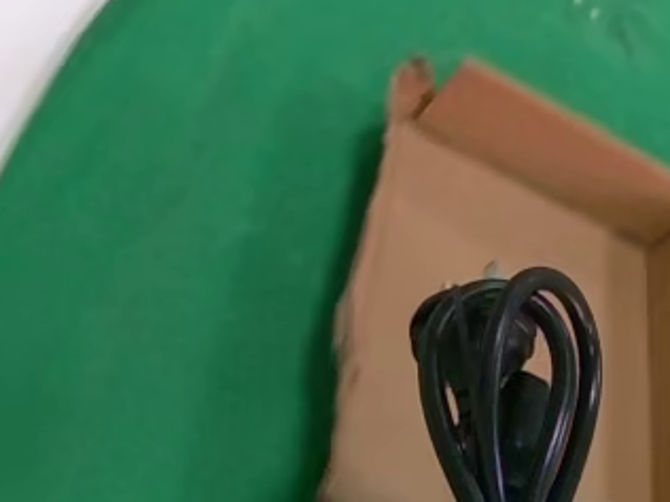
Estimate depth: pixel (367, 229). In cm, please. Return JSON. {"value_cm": 35.3}
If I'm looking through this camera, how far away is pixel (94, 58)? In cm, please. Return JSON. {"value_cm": 38.2}
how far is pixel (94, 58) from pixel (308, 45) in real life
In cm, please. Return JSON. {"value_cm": 11.2}
